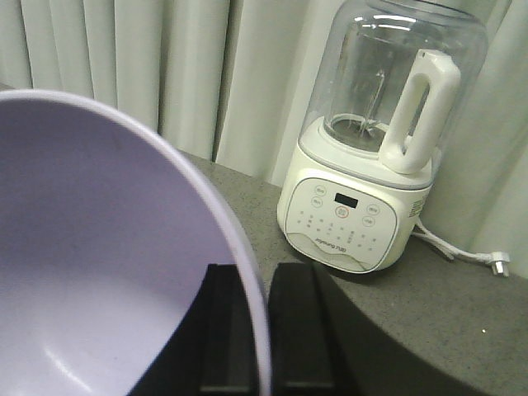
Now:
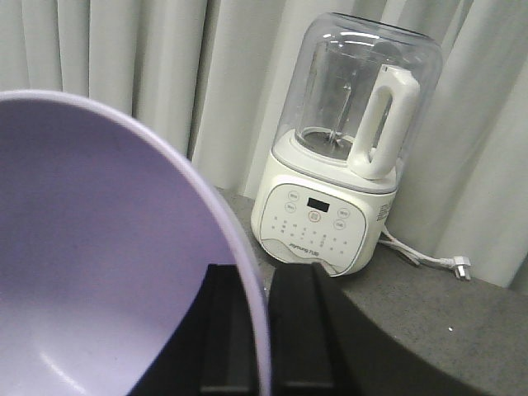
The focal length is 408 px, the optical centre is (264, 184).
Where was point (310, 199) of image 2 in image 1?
[338, 194]
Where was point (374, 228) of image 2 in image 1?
[405, 224]
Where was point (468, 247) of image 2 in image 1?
[508, 242]
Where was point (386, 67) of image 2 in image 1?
[423, 52]
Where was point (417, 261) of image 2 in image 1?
[452, 255]
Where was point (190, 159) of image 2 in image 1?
[216, 145]
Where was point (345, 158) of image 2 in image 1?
[376, 150]
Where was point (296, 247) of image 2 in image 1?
[322, 243]
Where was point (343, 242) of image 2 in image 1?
[372, 239]
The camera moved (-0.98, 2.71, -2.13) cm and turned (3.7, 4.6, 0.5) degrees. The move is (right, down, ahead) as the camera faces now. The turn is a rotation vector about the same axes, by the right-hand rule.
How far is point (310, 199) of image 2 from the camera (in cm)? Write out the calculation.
Same point in image 1: (338, 194)
Lens distortion: small
Corrected for the turn = (338, 194) rotated by (-3.7, -4.6, -0.5) degrees = (305, 220)
Disparity in y = 220 − 199 = 21 px
Pixels from centre = 220 − 184 = 36 px
Depth = (focal length × move down − pixels from centre × move ahead) / disparity = (408 × 2.71 − 36 × (-2.13)) / 21 = (1105.68 − (-76.68)) / 21 = 1182.36 / 21 = 56.3 cm
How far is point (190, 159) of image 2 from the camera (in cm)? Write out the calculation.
Same point in image 1: (216, 145)
Lens distortion: small
Corrected for the turn = (216, 145) rotated by (-3.7, -4.6, -0.5) degrees = (182, 172)
Disparity in y = 172 − 159 = 13 px
Pixels from centre = 172 − 184 = -12 px
Depth = (focal length × move down − pixels from centre × move ahead) / disparity = (408 × 2.71 − (-12) × (-2.13)) / 13 = (1105.68 − 25.56) / 13 = 1080.12 / 13 = 83.1 cm
